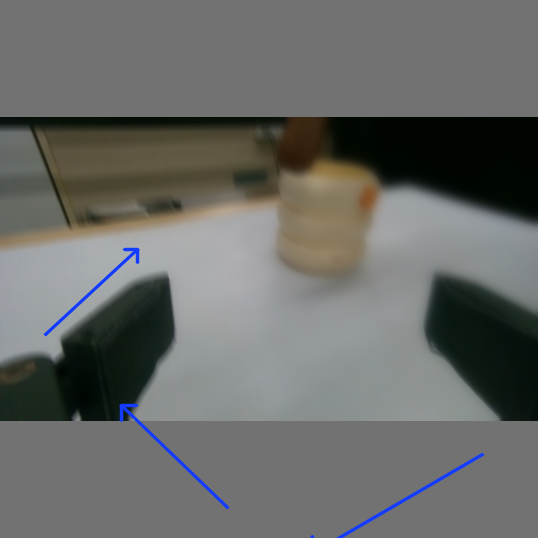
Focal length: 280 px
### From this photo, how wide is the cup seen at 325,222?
9.4 centimetres

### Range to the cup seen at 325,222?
26.0 centimetres

